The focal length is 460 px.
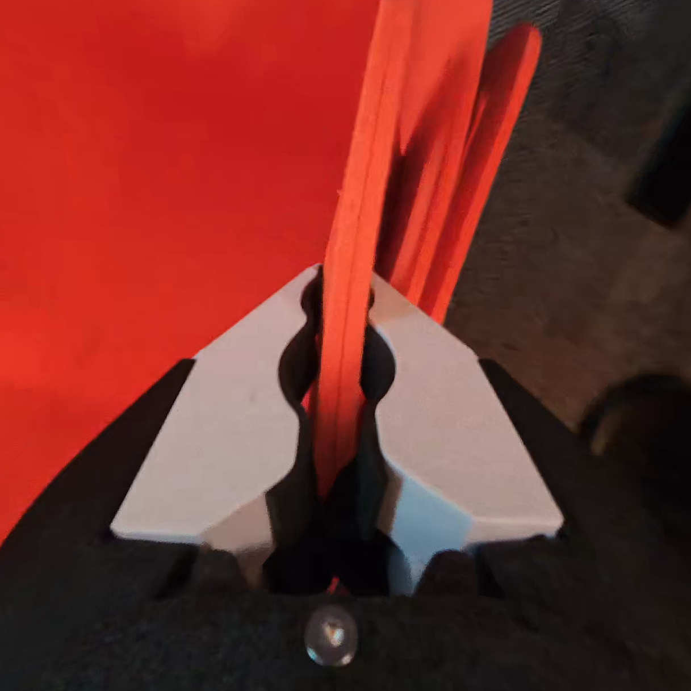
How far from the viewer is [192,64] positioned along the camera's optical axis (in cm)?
21.8

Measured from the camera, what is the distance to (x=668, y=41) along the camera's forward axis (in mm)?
591

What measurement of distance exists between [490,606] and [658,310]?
2.576 ft

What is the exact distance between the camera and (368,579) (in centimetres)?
13.1

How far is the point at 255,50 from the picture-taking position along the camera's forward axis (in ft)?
0.67

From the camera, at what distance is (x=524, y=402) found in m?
0.09

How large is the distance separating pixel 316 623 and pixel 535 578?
0.093 feet

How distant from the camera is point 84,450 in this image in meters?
0.08

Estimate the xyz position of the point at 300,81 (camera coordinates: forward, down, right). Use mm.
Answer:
(207, -124, -21)

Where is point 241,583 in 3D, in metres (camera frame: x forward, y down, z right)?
(0.059, 0.030, -0.013)

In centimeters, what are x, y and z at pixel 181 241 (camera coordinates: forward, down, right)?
(24.8, -5.8, -9.1)

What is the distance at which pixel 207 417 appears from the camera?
8.2 cm

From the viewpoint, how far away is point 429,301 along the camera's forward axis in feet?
0.61

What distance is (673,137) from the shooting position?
61.6 centimetres
